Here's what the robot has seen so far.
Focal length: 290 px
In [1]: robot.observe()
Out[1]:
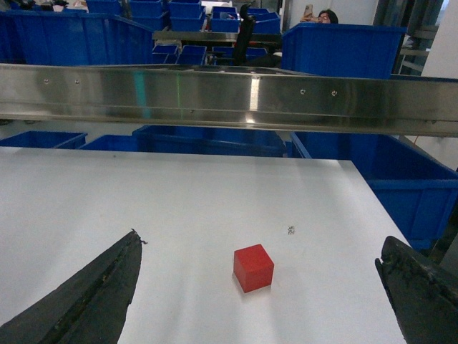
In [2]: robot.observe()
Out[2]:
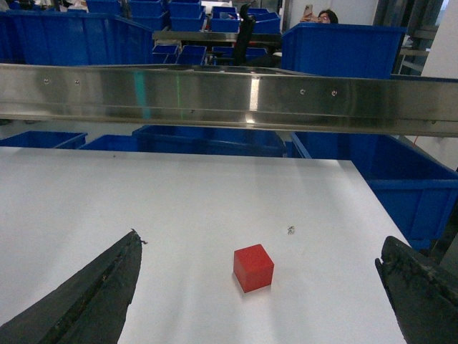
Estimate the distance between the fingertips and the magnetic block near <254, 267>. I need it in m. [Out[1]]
0.226 meters

